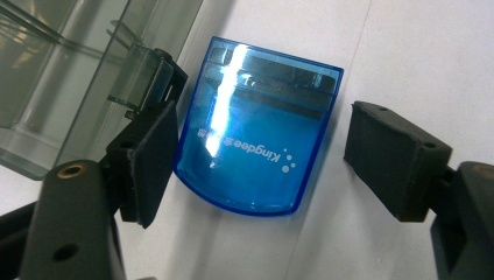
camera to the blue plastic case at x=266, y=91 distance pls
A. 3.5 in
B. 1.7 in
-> A
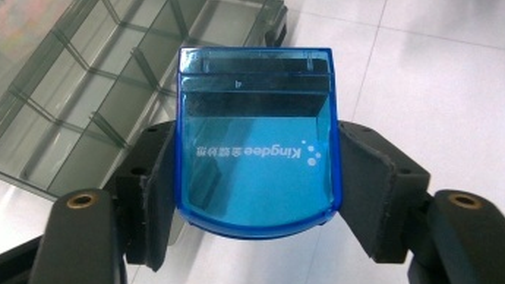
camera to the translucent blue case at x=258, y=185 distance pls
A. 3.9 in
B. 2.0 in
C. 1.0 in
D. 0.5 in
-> A
